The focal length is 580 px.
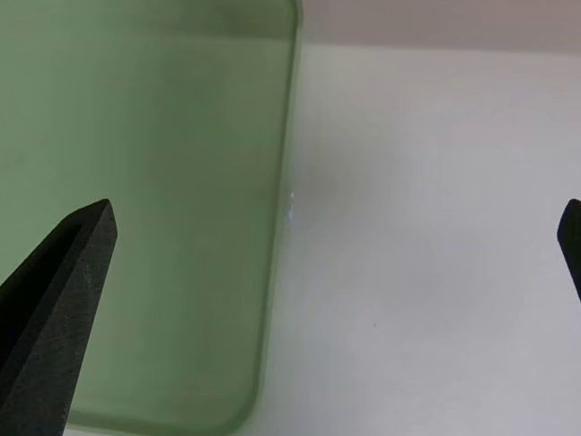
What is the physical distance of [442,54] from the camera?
329 mm

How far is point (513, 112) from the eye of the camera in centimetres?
32.0

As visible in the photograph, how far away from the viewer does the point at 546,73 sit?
32.1cm

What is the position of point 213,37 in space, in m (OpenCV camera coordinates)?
(-0.045, -0.104, 0.342)

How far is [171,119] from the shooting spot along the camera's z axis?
337 mm

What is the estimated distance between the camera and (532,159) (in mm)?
316

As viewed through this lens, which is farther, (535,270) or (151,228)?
(151,228)

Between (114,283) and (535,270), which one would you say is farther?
(114,283)

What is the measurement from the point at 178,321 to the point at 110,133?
11.6 cm

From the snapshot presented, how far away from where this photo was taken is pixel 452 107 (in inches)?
12.75

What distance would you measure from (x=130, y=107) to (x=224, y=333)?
14.1 centimetres

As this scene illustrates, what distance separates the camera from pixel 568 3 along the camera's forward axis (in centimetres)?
32.6

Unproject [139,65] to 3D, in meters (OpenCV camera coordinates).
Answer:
(-0.089, -0.089, 0.344)

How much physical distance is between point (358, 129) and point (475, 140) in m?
0.064

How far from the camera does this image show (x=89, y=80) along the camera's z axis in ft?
1.134

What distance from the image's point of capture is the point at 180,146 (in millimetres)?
334

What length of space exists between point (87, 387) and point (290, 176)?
16.4 centimetres

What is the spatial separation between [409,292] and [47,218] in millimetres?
210

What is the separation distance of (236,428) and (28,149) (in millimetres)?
201

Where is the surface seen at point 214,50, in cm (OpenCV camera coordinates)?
(-4.4, -9.6, 34.1)
